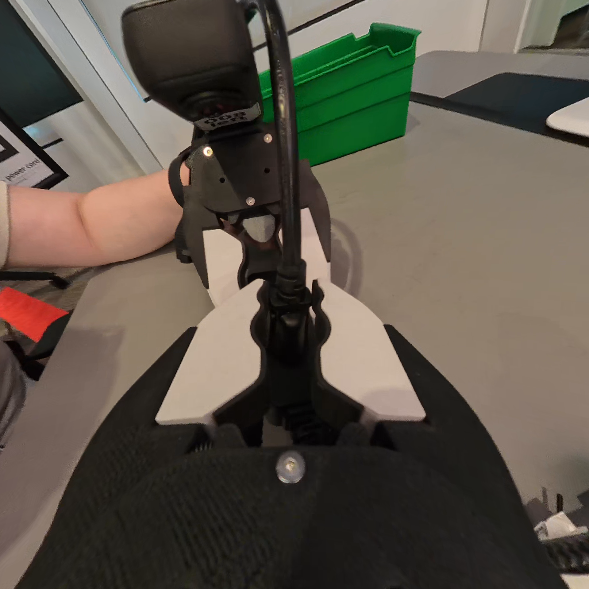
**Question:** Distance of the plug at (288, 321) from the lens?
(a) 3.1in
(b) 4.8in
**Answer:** b

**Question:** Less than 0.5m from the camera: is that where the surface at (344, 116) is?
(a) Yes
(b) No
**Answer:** a

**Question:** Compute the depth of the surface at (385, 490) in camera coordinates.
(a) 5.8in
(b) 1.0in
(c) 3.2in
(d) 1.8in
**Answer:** d

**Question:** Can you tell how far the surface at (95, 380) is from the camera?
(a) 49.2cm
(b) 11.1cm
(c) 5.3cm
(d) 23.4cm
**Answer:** d

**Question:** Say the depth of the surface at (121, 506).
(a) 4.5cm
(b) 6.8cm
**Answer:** a

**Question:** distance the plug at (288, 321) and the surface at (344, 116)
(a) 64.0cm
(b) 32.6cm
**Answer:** b

